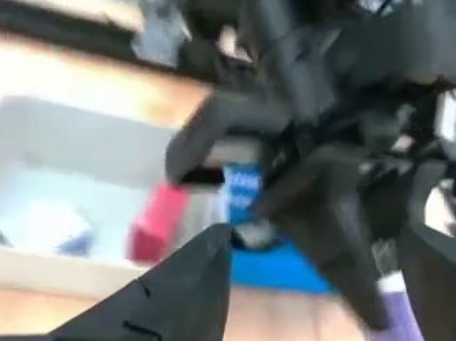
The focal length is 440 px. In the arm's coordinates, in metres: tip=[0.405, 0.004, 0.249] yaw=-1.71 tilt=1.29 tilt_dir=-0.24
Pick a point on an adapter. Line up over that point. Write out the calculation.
Adapter: pixel (395, 328)
Going straight down, the gripper lands: below the image
Offset right in the image ≈ 0.069 m
Offset up in the image ≈ 0.033 m
Image right, in the arm's axes = (cos(yaw), sin(yaw)) = (cos(-1.71), sin(-1.71)) = (-0.139, -0.990)
Image up, in the arm's axes = (-sin(yaw), cos(yaw)) = (0.990, -0.139)
Move = offset right × image right + offset up × image up = 0.069 × (-0.139, -0.990) + 0.033 × (0.990, -0.139) = (0.023, -0.073) m
Goal = tip + move = (0.405, 0.004) + (0.023, -0.073) = (0.428, -0.069) m
Length of the move = √(0.023² + (-0.073)²) = 0.077 m
Lined up to begin with (within 0.02 m)? 0.077 ≥ 0.02, so no
